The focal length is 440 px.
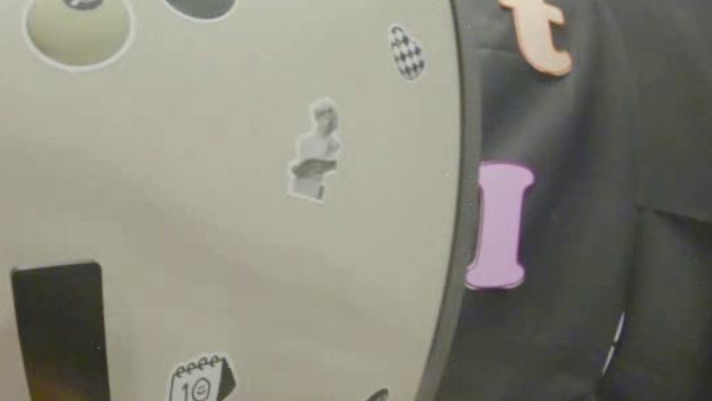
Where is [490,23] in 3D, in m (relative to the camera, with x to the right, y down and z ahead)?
(0.408, -0.548, 1.059)

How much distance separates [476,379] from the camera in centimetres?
101.7

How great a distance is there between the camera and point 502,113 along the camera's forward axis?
3.428 ft

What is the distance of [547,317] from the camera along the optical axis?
1.01 meters

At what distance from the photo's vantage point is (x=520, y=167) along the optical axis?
39.97 inches

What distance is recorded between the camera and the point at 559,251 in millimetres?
1016

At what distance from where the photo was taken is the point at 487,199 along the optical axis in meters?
1.01

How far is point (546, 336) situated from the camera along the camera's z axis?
1.01m

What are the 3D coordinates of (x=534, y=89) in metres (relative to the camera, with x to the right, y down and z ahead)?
(0.492, -0.339, 1.052)

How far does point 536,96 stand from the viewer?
1.05 meters

